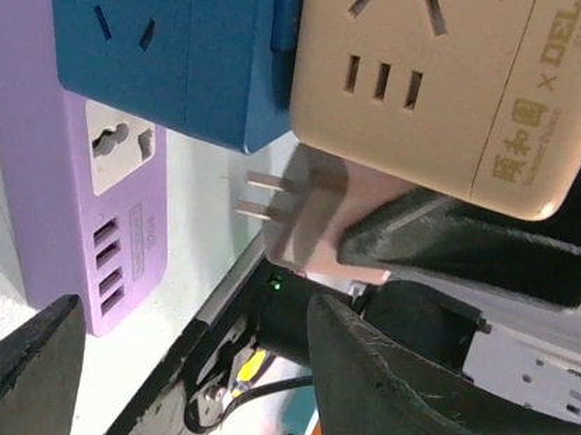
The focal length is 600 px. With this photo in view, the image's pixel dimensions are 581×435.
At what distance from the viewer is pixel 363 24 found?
0.114 meters

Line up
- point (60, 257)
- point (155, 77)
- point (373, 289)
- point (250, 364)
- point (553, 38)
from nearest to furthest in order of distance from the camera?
point (553, 38)
point (155, 77)
point (60, 257)
point (373, 289)
point (250, 364)

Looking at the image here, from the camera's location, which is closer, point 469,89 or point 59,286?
point 469,89

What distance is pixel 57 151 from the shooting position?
0.164 meters

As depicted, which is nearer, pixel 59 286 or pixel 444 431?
pixel 444 431

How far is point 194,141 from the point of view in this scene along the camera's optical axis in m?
0.297

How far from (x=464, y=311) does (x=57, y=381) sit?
0.342 meters

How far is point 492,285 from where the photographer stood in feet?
0.676

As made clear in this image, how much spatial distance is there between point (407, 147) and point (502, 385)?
314 millimetres

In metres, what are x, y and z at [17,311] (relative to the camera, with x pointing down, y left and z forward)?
(0.035, 0.101, 0.209)

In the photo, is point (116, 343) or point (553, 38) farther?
point (116, 343)

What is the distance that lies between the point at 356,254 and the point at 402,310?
22.2cm

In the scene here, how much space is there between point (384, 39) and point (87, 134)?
0.303ft

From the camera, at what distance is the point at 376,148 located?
124 mm

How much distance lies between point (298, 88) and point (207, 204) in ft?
0.698

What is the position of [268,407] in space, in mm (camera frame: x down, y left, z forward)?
(200, 24, 625)

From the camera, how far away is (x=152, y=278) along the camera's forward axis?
0.233 meters

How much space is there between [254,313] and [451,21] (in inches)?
13.42

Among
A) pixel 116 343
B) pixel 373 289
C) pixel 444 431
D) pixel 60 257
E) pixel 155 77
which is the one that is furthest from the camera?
pixel 373 289

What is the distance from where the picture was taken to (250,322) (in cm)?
43.0

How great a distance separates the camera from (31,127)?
0.534 feet

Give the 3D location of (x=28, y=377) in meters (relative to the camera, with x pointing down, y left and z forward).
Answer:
(0.027, 0.044, 0.094)

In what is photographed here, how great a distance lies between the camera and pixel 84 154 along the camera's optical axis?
0.169m
